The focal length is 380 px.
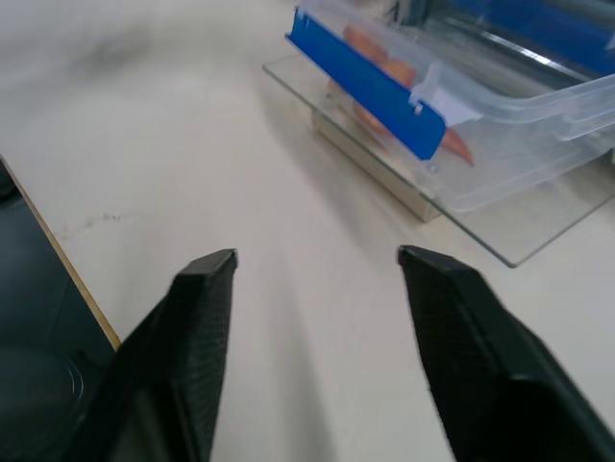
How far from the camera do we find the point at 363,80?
0.210 meters

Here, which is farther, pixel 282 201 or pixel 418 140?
pixel 282 201

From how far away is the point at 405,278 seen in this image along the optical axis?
0.324ft

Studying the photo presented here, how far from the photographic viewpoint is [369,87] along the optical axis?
0.680 ft

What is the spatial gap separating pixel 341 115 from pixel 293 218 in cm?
9.7

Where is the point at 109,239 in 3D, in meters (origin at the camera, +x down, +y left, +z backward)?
(0.006, 0.119, -0.233)

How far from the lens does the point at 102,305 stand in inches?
7.92

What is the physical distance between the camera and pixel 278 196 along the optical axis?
0.252 metres

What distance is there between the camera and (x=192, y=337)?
64 millimetres

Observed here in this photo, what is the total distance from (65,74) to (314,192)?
0.301m

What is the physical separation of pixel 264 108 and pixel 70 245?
184 millimetres

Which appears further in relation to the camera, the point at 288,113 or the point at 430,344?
the point at 288,113

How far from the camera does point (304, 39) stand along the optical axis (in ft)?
0.817

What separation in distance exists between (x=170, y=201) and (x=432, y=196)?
17.0 cm

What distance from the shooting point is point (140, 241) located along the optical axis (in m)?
0.231

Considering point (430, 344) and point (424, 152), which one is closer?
point (430, 344)

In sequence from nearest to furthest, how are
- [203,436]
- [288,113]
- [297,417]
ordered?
[203,436] < [297,417] < [288,113]

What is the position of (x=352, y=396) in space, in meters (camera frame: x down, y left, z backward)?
(0.072, -0.021, -0.163)

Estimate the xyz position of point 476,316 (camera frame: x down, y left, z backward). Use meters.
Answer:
(0.015, -0.030, -0.064)

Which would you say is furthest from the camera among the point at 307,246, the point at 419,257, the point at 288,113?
the point at 288,113

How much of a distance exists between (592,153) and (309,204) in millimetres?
186

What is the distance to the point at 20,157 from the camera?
0.285 m
